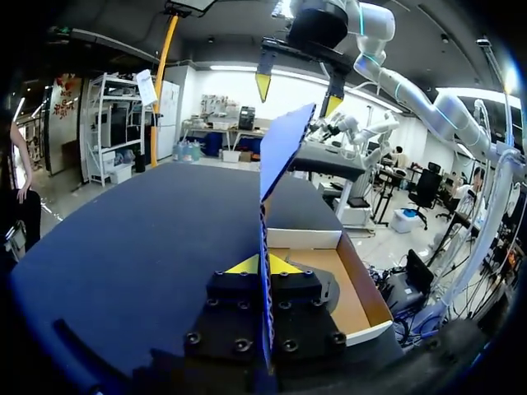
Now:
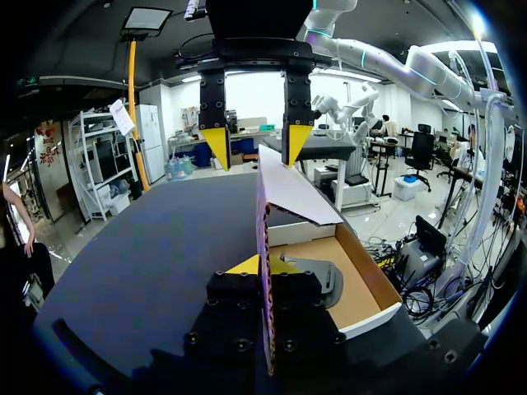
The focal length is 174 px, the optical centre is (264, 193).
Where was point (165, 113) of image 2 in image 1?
[186, 95]
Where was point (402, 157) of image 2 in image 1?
[406, 191]
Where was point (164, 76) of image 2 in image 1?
[193, 58]
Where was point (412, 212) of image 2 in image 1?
[404, 246]
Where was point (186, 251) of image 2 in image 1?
[190, 234]
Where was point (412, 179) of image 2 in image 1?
[412, 214]
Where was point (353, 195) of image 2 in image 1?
[352, 217]
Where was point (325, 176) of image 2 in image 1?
[328, 192]
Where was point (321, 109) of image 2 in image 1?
[341, 126]
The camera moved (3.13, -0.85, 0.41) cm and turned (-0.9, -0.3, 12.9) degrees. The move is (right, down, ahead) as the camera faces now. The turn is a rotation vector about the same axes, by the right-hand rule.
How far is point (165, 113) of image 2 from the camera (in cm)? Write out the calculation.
Same point in image 1: (186, 95)
Lens distortion: too large to triangulate
Depth ≈ 390.9 cm
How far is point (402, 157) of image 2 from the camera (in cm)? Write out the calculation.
Same point in image 1: (406, 191)
Lens distortion: too large to triangulate
Depth ≈ 415.2 cm
